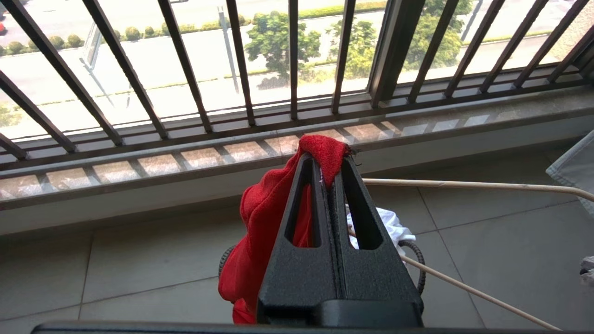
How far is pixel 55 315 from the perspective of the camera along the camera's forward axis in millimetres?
945

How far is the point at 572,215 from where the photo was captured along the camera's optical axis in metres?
1.134

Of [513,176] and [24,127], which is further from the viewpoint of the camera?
[513,176]

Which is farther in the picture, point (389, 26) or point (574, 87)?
point (574, 87)

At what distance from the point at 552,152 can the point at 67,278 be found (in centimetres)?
195.6

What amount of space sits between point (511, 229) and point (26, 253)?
174.4cm

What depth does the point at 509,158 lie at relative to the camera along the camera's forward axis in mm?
1284

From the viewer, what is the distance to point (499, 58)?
97.0 centimetres

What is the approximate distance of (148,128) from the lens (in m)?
0.908

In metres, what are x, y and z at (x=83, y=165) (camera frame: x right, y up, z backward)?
(-0.643, 0.020, -0.897)

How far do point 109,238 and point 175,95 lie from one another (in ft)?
2.005

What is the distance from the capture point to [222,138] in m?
0.937

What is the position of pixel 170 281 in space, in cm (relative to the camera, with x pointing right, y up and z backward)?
(-42.5, -36.6, -99.8)

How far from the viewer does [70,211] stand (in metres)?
0.969

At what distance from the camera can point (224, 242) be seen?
1071 mm

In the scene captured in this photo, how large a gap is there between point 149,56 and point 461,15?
32.81 inches

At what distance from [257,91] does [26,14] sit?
0.511 meters

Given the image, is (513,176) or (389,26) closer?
(389,26)

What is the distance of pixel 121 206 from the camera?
100.1cm

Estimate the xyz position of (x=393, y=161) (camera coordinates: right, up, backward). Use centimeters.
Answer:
(36.1, 4.0, -113.2)

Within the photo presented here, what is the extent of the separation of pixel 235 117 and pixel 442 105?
0.697m
